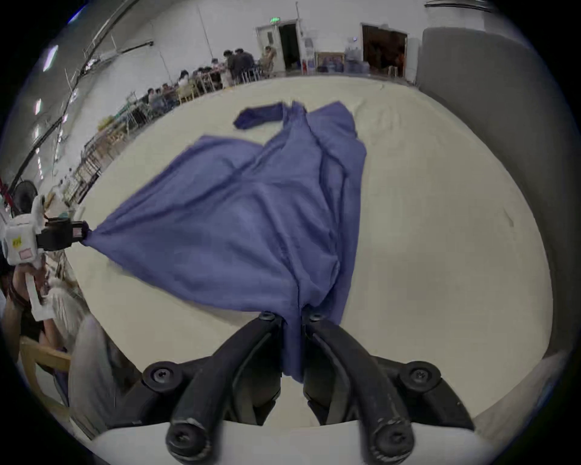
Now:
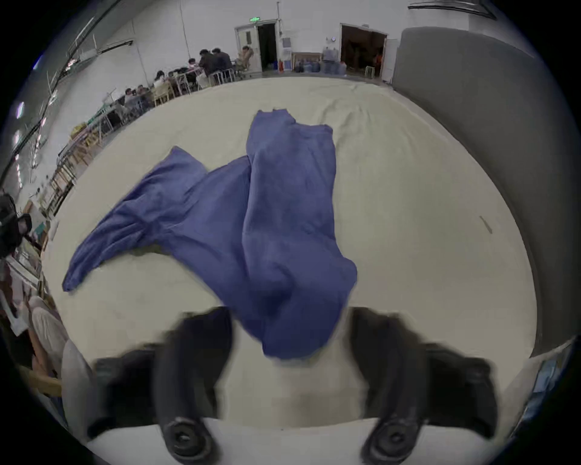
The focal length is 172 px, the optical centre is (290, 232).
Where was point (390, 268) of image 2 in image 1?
[424, 249]
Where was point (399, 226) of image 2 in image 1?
[429, 214]
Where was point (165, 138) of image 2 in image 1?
[197, 132]
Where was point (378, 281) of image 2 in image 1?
[414, 260]
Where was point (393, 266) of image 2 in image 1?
[426, 248]
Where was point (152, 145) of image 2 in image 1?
[183, 138]
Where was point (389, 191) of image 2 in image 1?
[418, 183]
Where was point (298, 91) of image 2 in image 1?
[324, 90]
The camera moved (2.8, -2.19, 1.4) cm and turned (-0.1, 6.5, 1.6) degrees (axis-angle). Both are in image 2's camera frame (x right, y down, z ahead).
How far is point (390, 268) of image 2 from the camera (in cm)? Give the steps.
In image 1: (424, 249)
Lens distortion: too large to triangulate
Depth by eye ~ 15.6 cm
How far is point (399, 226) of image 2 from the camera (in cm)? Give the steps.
In image 1: (429, 214)
Lens distortion: too large to triangulate
Depth by eye ~ 18.2 cm
